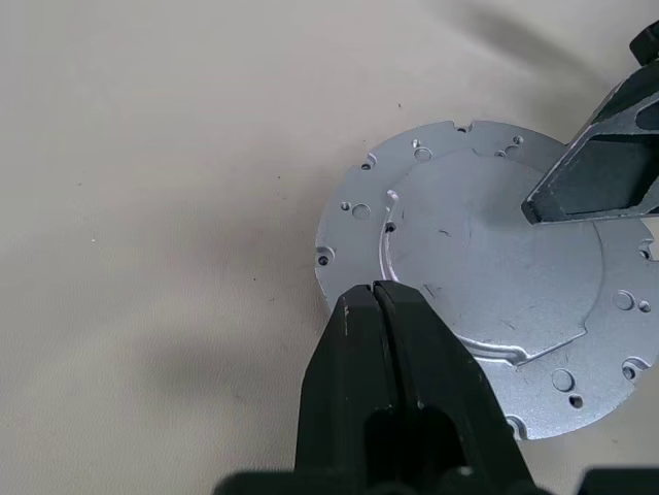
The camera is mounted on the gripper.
Find the real distance, not the image one, between point (247, 259) and the flat grey lid at (484, 258). Give it in millimetres.
Approx. 77 millimetres.
How far is the flat grey lid at (484, 258) from me, looking through this camera, in millimetres?
Approx. 116 millimetres.
Check which of point (636, 253) and point (283, 199) is farther from the camera.
Point (283, 199).
Camera distance of point (574, 279), in millimetres?
Approx. 113 millimetres.
How far away does point (144, 398) sit from the point where this was shot, in millimetres?
Approx. 118 millimetres.
Is point (247, 259) or point (440, 288) the nearer one?
Point (440, 288).
What's the camera depth reading for point (635, 240), in millimetres?
Approx. 119 millimetres.
